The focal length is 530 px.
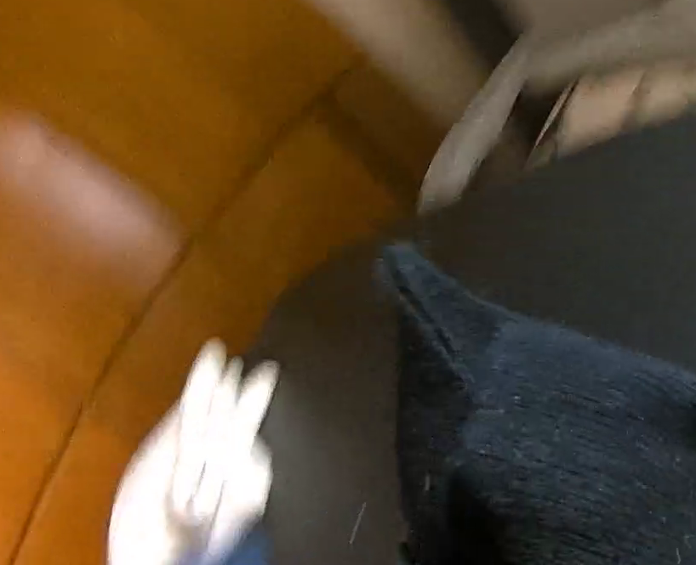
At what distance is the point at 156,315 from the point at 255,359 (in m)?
0.309

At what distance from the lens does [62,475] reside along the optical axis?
768 millimetres

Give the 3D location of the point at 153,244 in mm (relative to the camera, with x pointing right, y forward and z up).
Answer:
(-373, 953, 89)

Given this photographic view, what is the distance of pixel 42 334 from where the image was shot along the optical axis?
0.803m

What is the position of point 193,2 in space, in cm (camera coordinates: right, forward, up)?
(-38.1, 107.3, 68.2)

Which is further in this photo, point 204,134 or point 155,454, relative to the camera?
point 204,134

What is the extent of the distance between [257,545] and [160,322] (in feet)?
2.087

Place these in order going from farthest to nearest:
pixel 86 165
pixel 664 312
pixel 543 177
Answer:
pixel 86 165 → pixel 543 177 → pixel 664 312

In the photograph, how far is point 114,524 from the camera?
48.4cm

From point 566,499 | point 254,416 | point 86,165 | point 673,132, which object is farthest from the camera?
point 86,165

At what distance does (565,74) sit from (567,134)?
0.166 m

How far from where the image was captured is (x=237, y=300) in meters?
1.032

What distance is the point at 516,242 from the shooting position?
1.224 ft

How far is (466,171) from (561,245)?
1.304 ft

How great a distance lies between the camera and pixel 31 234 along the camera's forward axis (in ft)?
2.690

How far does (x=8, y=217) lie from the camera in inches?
31.44

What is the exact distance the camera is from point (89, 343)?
2.789 feet

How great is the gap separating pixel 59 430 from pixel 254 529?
58.0cm

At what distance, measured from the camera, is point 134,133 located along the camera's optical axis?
0.959m

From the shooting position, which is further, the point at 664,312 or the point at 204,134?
the point at 204,134

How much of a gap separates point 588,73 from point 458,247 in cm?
46.1

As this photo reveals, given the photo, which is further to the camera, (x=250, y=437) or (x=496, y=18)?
(x=496, y=18)

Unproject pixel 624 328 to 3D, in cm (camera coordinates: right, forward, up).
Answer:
(13.6, 23.0, -1.8)
